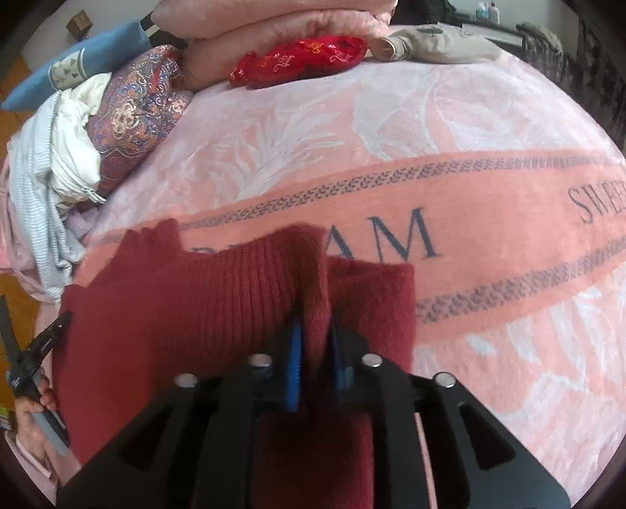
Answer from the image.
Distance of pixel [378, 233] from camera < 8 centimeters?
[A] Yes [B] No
B
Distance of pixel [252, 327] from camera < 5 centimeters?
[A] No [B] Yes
A
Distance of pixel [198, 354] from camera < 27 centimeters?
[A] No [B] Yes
B
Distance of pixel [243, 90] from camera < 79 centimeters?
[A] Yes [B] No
A
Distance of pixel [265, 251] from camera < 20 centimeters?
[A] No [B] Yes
B
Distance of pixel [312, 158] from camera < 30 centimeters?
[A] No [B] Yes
B
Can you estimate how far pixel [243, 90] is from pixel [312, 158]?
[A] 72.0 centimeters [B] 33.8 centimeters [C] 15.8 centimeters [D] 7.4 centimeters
B
